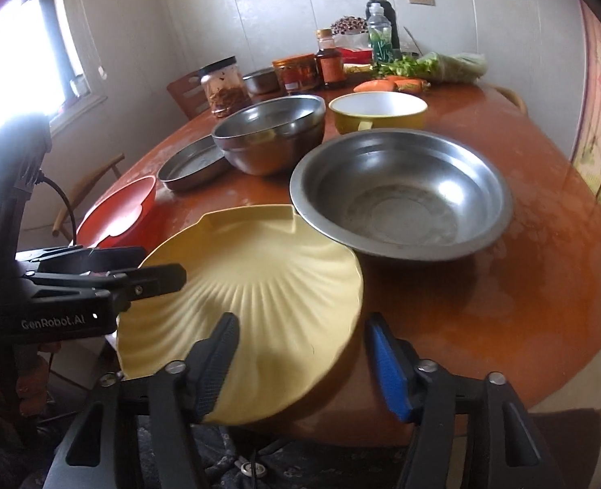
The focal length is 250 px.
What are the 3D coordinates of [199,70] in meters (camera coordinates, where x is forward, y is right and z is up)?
(0.435, -0.231, 0.398)

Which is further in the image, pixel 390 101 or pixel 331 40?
pixel 331 40

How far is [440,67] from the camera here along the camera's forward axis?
0.406 m

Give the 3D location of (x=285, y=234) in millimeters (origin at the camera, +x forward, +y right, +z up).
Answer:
(169, -10, 7)

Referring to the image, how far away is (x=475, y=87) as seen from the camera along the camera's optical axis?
0.433 m

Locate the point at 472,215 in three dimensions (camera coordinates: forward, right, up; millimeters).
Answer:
(144, 120, 21)

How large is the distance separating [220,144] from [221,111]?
0.378m

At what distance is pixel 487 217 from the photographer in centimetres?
12.2

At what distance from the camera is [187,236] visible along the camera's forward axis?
17.3 centimetres

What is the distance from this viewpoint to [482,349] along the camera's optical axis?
9.8cm

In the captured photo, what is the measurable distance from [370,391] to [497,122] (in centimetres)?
43.5

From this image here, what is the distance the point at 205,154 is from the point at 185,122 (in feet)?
4.257

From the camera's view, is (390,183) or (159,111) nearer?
(390,183)

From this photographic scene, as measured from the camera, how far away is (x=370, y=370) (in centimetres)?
11.0

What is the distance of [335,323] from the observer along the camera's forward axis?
116 millimetres

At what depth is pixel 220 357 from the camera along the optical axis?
0.087m

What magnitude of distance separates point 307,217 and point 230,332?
2.72 inches

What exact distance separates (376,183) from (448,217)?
0.217 feet

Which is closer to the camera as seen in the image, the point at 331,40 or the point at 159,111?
the point at 331,40

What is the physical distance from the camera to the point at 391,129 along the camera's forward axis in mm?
188

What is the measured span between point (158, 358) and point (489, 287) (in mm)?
206

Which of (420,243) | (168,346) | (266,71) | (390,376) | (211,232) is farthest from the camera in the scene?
(266,71)

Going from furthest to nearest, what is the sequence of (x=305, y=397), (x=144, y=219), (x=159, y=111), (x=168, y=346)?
(x=159, y=111) > (x=144, y=219) > (x=168, y=346) > (x=305, y=397)
